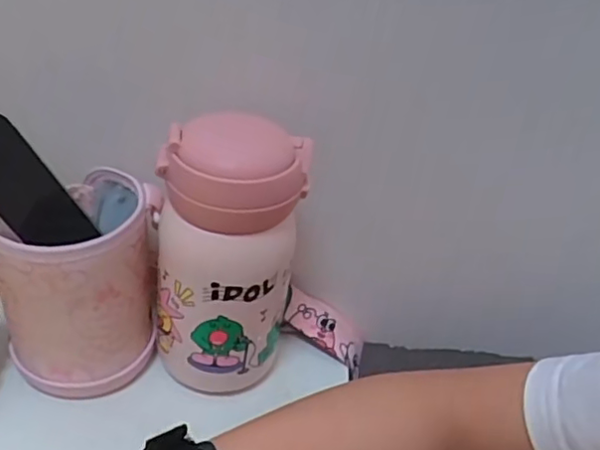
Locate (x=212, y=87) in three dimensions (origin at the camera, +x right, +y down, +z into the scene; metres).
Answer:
(-0.055, -0.086, 0.379)

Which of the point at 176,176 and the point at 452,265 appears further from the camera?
the point at 452,265

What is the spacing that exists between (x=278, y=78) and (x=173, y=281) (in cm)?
13.6

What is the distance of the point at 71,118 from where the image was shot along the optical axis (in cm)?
43.7

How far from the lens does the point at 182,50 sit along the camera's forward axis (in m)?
0.35

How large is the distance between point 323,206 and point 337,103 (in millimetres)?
87

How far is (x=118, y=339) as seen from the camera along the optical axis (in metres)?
0.37

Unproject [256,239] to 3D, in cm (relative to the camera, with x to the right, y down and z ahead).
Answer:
(-2.4, 0.8, 33.9)

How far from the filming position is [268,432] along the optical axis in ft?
1.06

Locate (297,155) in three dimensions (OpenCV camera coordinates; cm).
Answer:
(-0.2, -3.9, 34.2)

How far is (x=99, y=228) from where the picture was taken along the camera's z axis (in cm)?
41.9

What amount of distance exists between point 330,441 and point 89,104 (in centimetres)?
27.9

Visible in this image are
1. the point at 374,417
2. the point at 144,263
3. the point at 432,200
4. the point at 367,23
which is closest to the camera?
the point at 367,23

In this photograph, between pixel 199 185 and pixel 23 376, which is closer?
pixel 199 185

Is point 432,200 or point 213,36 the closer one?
point 213,36

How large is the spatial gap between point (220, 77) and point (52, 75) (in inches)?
5.06

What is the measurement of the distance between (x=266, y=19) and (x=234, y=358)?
0.678ft

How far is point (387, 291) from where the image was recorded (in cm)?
48.6

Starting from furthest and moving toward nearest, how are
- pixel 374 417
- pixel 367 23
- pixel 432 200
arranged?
pixel 432 200 → pixel 374 417 → pixel 367 23

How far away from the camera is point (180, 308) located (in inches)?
14.37

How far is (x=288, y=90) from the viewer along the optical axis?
1.212 feet

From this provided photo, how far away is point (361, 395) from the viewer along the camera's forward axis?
35.7cm

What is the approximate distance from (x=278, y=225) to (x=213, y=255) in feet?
0.13
